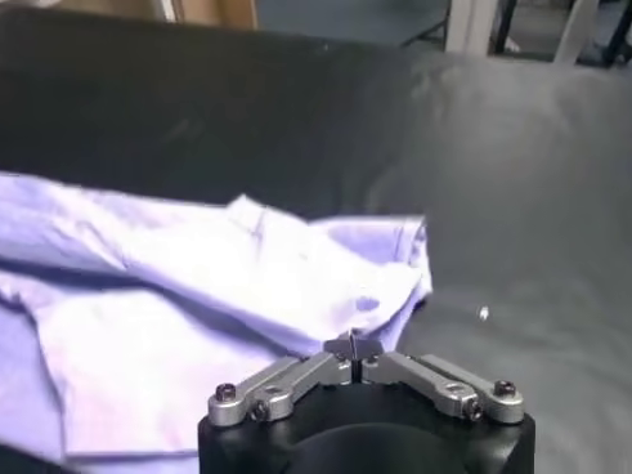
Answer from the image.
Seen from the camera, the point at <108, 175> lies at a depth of 38.8 cm.
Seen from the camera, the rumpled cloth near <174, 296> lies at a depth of 27.9 cm.
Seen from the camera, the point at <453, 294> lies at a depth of 28.2 cm.
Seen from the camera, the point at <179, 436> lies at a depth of 24.3 cm.
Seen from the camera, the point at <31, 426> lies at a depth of 23.7 cm.
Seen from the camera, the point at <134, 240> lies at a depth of 28.3 cm.
